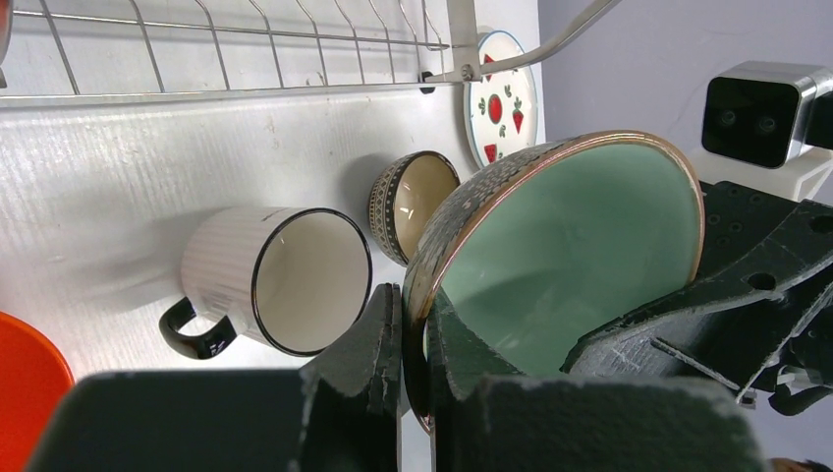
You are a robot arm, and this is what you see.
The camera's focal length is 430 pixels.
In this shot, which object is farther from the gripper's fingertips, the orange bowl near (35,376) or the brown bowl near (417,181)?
brown bowl
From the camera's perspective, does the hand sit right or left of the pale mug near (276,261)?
right
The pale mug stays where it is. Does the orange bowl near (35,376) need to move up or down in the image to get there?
up
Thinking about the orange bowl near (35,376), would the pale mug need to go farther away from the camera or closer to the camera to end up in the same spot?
closer
